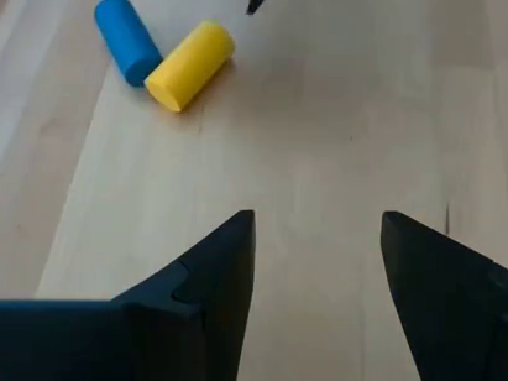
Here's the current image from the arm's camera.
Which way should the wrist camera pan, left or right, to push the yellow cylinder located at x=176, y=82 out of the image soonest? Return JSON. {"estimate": "right"}
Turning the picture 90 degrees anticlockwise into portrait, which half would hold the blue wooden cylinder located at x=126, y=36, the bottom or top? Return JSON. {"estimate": "bottom"}
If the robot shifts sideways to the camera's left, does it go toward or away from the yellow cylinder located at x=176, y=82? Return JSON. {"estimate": "toward"}
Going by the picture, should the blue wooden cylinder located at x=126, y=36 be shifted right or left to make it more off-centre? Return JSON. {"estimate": "left"}
